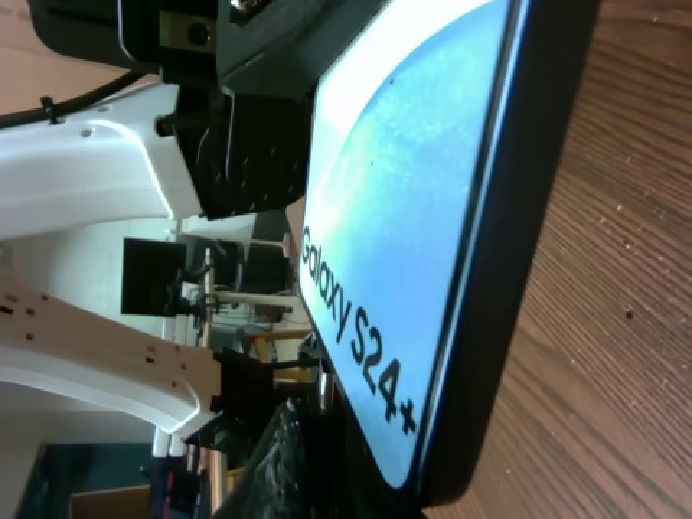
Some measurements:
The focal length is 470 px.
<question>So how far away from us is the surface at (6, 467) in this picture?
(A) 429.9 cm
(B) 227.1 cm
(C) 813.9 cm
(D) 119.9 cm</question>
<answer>(A) 429.9 cm</answer>
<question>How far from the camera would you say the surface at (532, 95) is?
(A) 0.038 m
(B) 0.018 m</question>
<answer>(A) 0.038 m</answer>
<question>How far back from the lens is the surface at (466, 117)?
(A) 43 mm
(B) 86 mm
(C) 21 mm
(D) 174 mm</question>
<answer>(A) 43 mm</answer>
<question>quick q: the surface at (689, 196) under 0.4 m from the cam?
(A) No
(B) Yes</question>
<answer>(B) Yes</answer>
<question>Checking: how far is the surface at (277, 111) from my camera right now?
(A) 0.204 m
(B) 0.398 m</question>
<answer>(A) 0.204 m</answer>
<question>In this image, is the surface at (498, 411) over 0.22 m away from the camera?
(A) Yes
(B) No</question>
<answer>(A) Yes</answer>
